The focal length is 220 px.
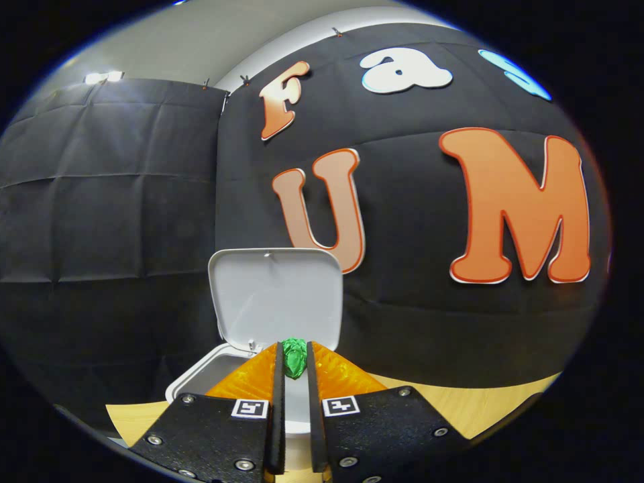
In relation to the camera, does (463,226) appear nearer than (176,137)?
Yes

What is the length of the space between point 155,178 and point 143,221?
18.9cm

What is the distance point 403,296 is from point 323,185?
328 millimetres

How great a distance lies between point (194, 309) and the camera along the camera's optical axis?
0.705 metres

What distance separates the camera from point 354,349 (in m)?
0.490

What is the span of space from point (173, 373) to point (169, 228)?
2.466 ft

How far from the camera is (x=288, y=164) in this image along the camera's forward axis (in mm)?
554

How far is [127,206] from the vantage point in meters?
0.503

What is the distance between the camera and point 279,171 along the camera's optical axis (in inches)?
22.64

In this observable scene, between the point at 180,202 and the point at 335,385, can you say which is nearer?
the point at 335,385

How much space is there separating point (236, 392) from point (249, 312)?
0.227 metres

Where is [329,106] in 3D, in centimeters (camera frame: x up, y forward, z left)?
(38.9, 44.9, -3.5)

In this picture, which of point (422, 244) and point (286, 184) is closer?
point (422, 244)

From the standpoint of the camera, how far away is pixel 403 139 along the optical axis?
14.20 inches

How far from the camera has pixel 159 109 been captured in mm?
524

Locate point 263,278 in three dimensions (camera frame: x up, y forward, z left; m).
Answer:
(-0.056, 0.272, 0.076)

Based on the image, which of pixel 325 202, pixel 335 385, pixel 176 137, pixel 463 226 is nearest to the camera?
pixel 335 385

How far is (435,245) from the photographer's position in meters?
0.355

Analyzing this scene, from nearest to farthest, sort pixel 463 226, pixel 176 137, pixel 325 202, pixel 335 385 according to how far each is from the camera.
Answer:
pixel 335 385 < pixel 463 226 < pixel 325 202 < pixel 176 137

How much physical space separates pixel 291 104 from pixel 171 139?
1.661ft

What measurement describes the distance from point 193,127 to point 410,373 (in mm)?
1221

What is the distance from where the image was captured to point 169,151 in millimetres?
607

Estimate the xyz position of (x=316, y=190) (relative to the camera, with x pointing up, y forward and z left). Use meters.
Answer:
(0.139, 0.502, 0.011)
